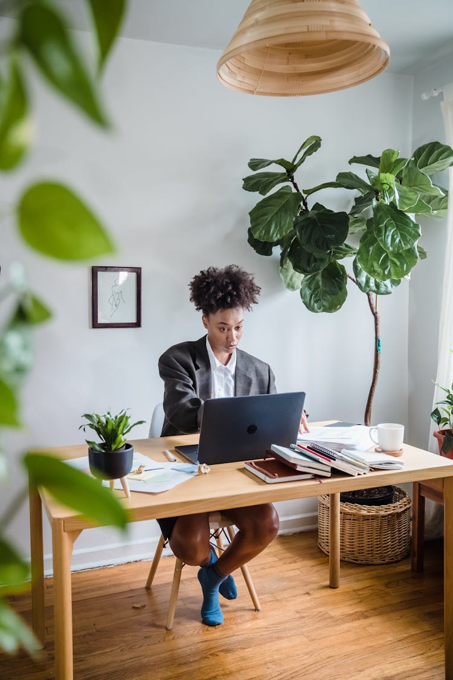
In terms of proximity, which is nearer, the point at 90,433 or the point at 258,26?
the point at 258,26

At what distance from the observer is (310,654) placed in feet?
7.22

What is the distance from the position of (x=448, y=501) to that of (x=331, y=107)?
2346 mm

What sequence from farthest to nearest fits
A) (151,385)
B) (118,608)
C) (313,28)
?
(151,385) > (118,608) > (313,28)

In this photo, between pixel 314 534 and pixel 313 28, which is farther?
pixel 314 534

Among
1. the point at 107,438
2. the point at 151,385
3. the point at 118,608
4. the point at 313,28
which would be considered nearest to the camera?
the point at 313,28

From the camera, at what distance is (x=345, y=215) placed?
2.84 m

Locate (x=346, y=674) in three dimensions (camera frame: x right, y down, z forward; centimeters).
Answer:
(42, 118, 207)

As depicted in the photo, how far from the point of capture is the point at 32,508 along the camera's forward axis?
7.19 ft

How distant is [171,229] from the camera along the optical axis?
311cm

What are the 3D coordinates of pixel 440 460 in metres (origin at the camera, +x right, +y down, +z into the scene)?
(0.77, 0.43, 2.12)

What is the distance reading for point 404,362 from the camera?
3.70m

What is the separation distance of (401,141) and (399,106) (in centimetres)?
21

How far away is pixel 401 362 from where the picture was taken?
3693 millimetres

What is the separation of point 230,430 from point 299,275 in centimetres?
148

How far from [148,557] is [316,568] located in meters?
0.88

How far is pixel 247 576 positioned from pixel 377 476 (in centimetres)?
87

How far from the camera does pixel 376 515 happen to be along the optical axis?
2969mm

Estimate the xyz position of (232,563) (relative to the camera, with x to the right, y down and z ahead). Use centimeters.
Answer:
(2, 87, 230)

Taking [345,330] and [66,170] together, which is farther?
[345,330]

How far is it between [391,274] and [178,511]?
1.64 meters

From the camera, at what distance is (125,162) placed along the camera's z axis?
3004mm

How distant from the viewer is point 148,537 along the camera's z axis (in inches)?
124
